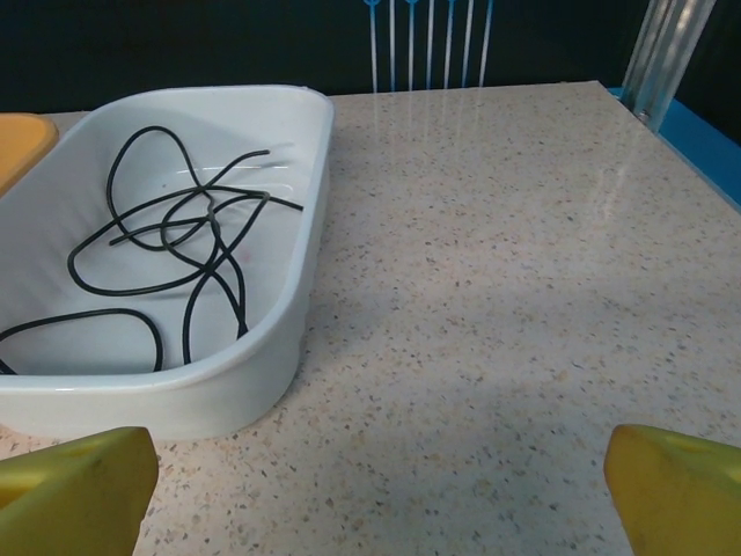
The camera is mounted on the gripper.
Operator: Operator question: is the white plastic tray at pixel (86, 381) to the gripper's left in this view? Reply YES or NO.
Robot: YES.
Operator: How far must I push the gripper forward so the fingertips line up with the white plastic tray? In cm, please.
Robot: It's 4.7 cm.
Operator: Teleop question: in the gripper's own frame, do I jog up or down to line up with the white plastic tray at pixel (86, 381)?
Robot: Move down.
